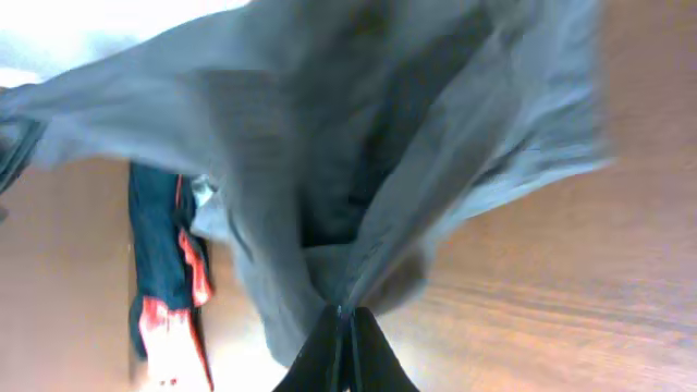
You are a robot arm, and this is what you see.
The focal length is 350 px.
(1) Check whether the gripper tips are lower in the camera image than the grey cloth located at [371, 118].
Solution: Yes.
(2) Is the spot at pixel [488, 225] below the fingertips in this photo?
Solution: No.
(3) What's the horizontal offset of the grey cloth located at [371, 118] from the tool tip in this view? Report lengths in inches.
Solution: 1.0 inches to the right.
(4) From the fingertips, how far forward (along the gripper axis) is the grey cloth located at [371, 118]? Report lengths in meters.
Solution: 0.282 meters.
